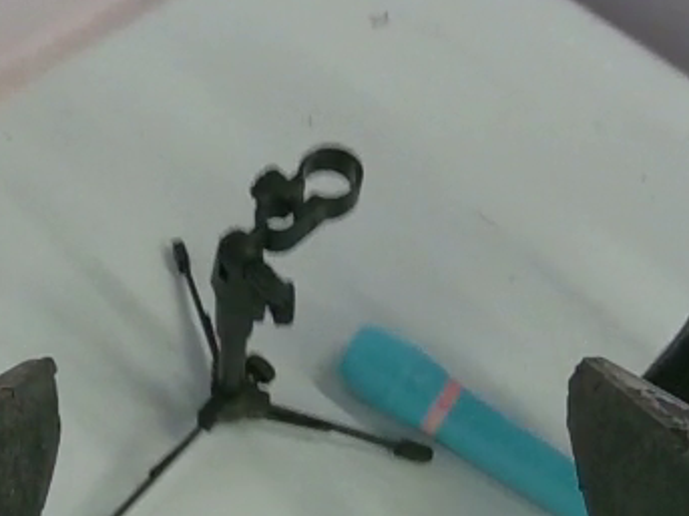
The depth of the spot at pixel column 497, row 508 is 514 mm.
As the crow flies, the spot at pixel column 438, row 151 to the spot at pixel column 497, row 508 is 269 mm.
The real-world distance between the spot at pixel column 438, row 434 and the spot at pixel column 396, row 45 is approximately 341 mm.
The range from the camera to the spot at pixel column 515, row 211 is 633 mm.
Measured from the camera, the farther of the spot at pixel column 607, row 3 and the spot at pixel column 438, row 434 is the spot at pixel column 607, row 3.
